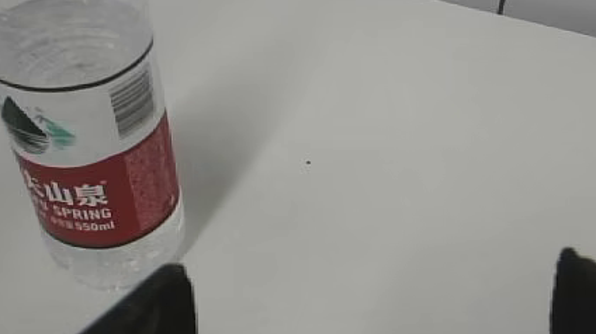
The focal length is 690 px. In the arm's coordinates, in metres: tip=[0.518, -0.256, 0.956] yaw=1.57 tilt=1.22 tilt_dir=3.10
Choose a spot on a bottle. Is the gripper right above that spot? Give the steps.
Bottle: pixel (70, 75)
Where the gripper would land: below the image
Offset right in the image ≈ -0.100 m
Offset up in the image ≈ 0.132 m
Image right, in the arm's axes = (cos(yaw), sin(yaw)) = (cos(1.57), sin(1.57)) = (0.001, 1.000)
Image up, in the arm's axes = (-sin(yaw), cos(yaw)) = (-1.000, 0.001)
Move = offset right * image right + offset up * image up = -0.100 * (0.001, 1.000) + 0.132 * (-1.000, 0.001) = (-0.132, -0.100) m
New position = tip + move = (0.518, -0.256) + (-0.132, -0.100) = (0.386, -0.356) m
Length of the move = sqrt((-0.132)^2 + (-0.100)^2) = 0.166 m
Lined up (within 0.02 m)? 0.166 >= 0.02, so no
